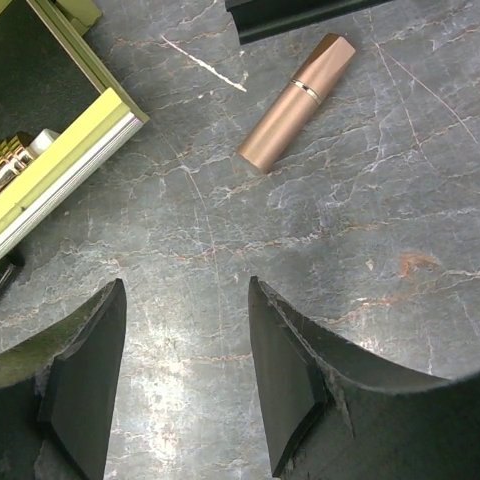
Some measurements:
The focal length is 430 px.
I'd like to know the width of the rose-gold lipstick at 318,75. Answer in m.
0.020m
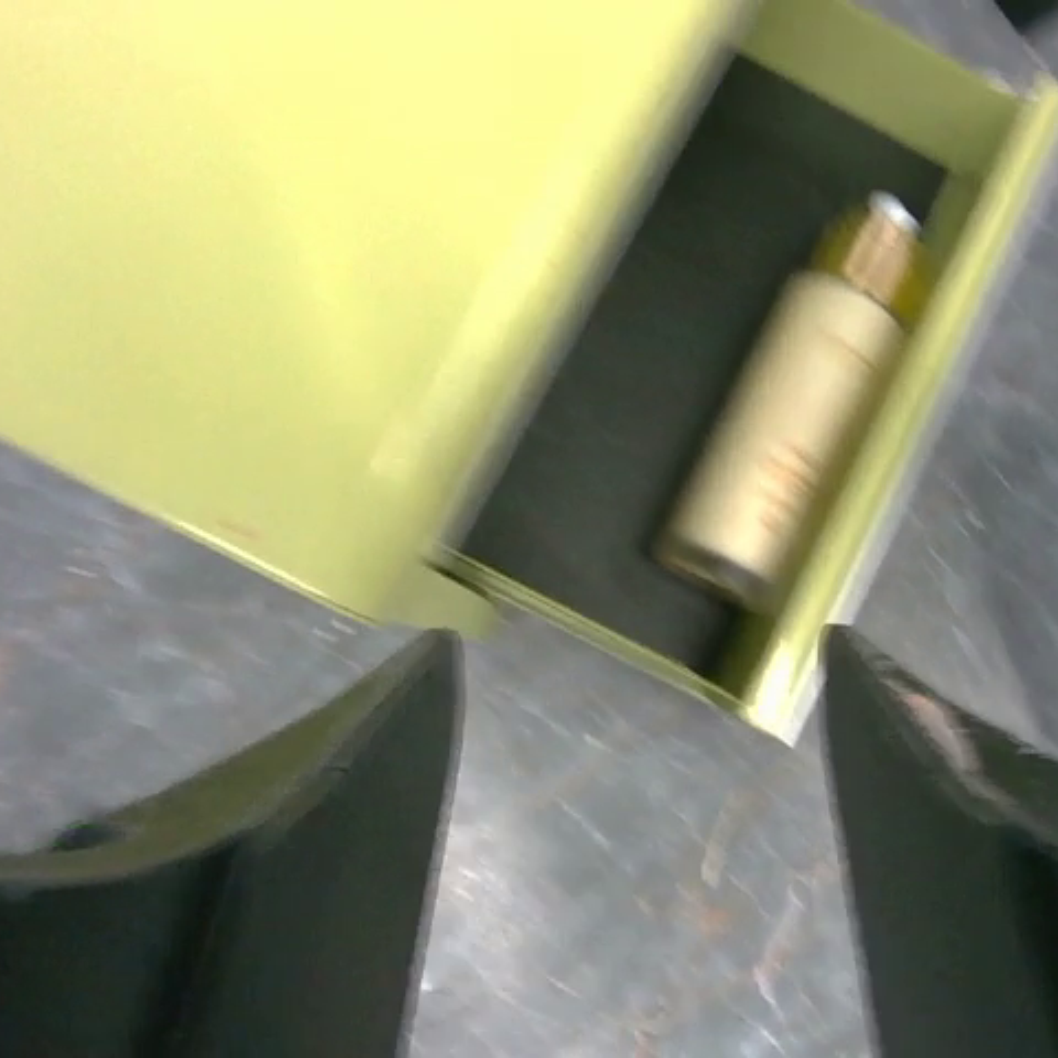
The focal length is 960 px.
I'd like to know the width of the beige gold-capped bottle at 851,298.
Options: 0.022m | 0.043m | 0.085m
0.043m
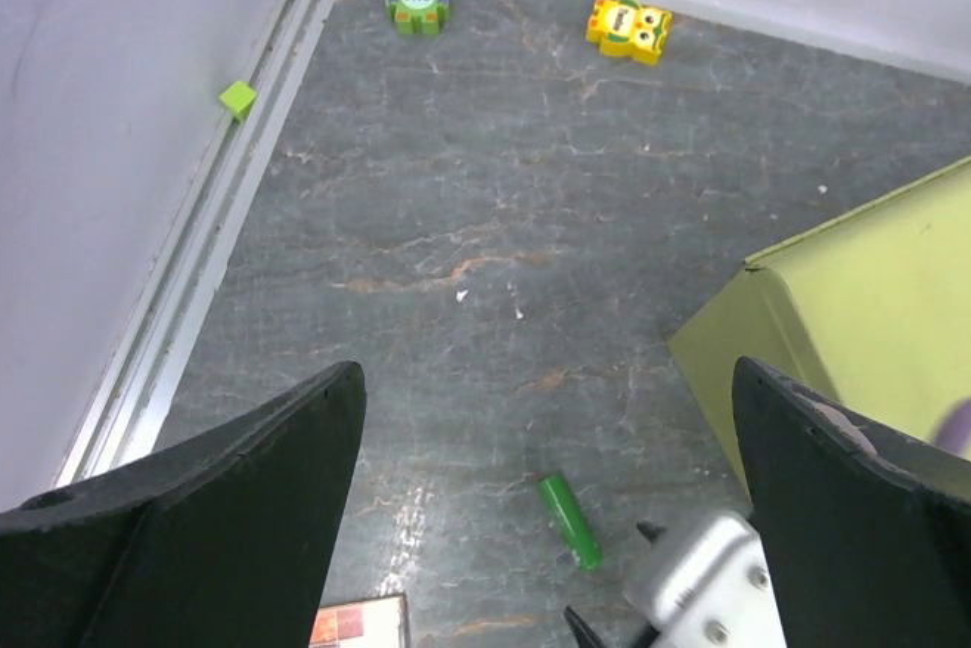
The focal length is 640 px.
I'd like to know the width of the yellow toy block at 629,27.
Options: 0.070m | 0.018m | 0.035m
0.070m
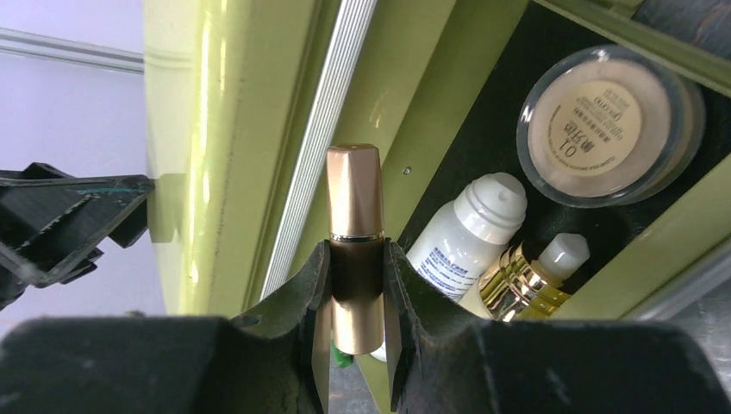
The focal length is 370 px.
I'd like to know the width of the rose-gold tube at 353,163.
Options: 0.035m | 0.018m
0.018m
